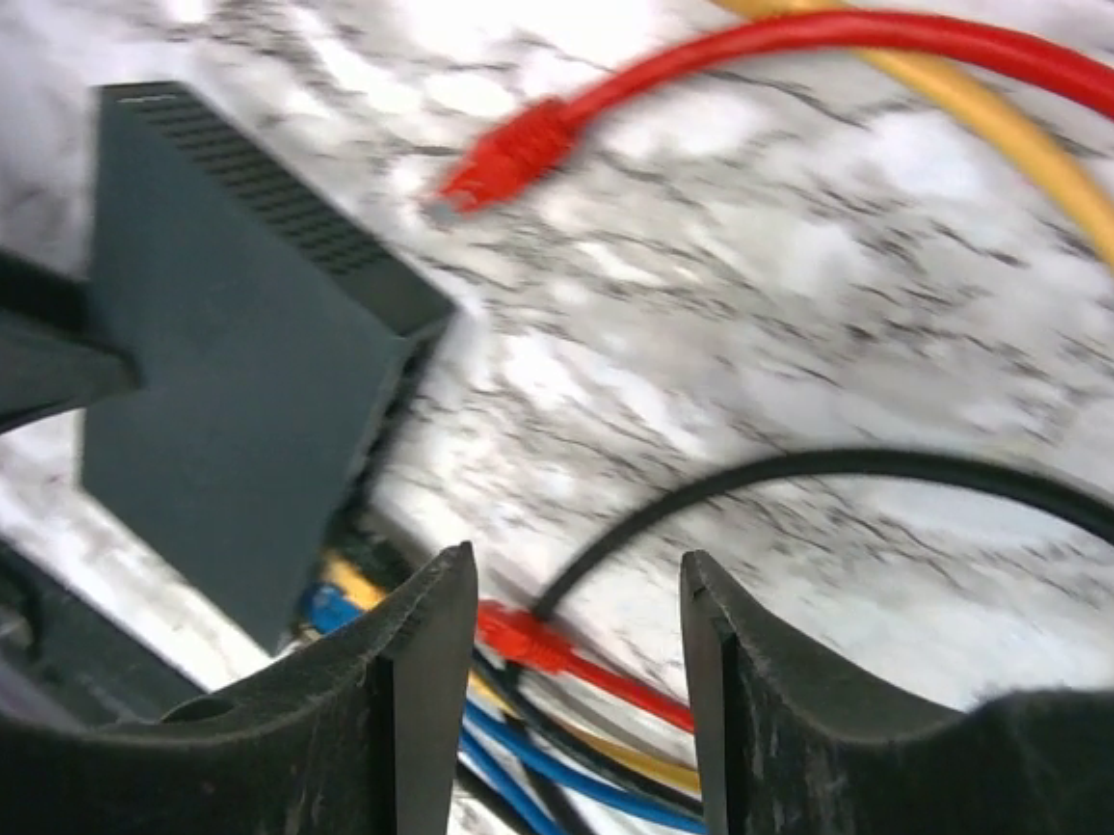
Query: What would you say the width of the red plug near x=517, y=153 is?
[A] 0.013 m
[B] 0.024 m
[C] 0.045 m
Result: A
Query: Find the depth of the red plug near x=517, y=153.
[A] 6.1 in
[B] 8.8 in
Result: A
